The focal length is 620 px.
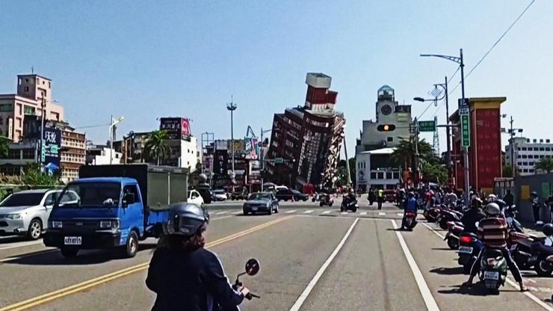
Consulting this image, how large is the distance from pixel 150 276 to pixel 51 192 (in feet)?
66.4

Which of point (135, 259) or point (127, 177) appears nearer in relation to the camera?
point (135, 259)

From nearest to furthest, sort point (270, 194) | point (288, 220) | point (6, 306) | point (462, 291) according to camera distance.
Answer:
1. point (6, 306)
2. point (462, 291)
3. point (288, 220)
4. point (270, 194)

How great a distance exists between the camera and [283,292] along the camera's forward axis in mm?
11031

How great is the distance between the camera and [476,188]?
5256cm

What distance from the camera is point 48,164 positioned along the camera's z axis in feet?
187

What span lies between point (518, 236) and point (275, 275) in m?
5.79

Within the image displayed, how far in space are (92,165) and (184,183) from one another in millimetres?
3474

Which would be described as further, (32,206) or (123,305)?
(32,206)

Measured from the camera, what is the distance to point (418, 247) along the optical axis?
20312mm

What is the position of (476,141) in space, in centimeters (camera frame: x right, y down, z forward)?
(2179, -151, 6812)

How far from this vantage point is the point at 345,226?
1204 inches

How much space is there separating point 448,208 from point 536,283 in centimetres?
1664

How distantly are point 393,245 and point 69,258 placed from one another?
33.8 ft

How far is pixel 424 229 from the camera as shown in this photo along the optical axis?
2877 cm

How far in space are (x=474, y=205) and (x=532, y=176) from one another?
854 inches

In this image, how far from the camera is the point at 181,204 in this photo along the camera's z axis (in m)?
4.34

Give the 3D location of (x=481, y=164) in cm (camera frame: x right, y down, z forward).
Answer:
(2265, 95, 6900)

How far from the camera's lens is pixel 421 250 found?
19109 millimetres

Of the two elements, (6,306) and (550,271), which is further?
(550,271)

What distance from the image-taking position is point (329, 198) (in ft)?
207

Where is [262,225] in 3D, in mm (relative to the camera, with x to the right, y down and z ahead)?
(-660, 3335, 29828)

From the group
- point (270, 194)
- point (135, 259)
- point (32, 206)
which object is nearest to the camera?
point (135, 259)
